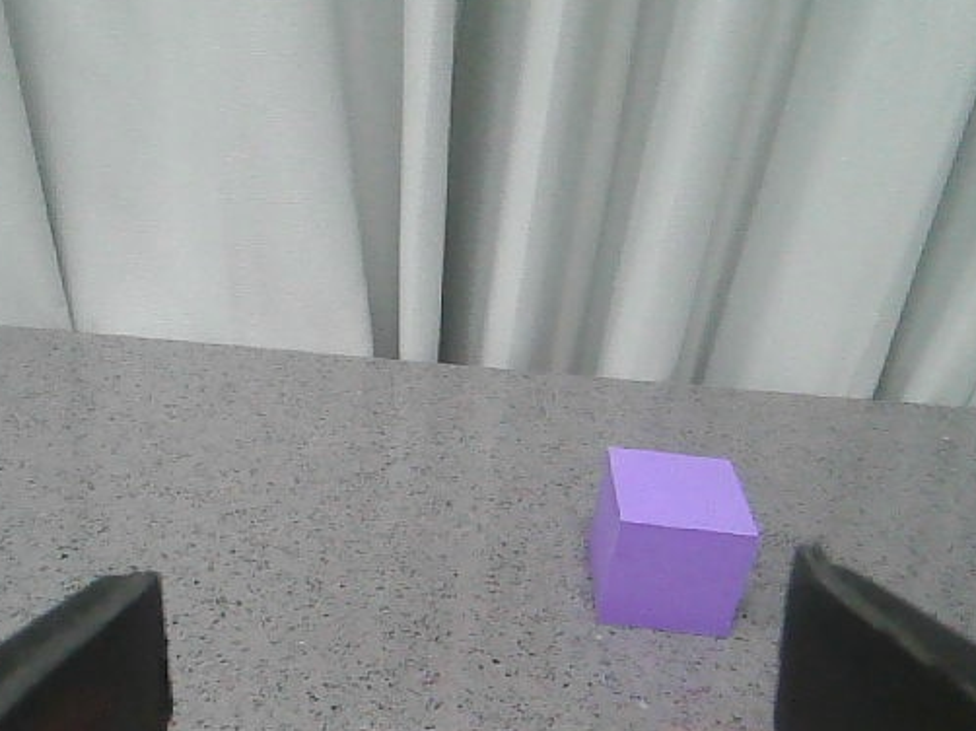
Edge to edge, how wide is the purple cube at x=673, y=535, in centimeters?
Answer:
7.7 cm
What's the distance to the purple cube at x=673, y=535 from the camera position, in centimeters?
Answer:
41.4 cm
